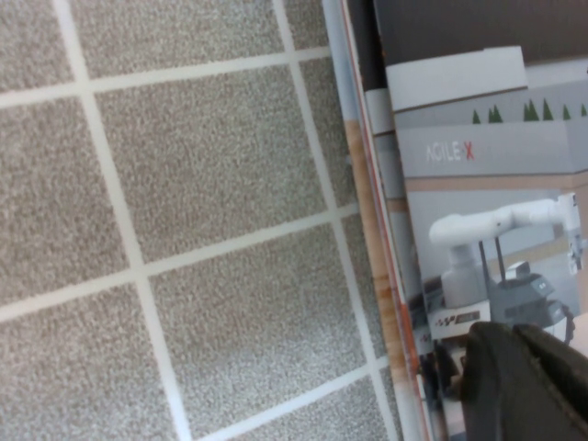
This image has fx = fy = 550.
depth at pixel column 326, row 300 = 6.2 inches
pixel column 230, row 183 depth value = 5.8 inches
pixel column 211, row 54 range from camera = 5.9 inches
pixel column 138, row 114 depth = 5.5 inches
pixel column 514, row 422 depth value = 3.0 inches
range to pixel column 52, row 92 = 5.2 inches
